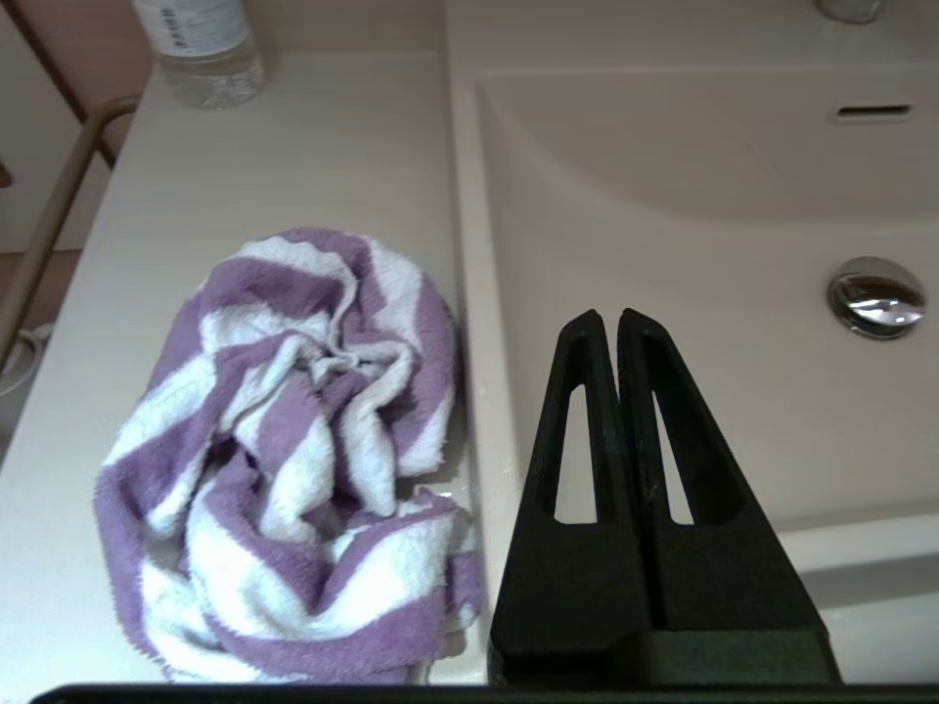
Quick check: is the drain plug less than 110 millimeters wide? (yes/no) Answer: yes
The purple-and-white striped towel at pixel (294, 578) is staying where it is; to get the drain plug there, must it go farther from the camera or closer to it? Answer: closer
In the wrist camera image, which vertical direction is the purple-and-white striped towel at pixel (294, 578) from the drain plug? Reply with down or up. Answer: down
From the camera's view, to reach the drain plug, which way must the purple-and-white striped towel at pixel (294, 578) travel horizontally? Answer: right
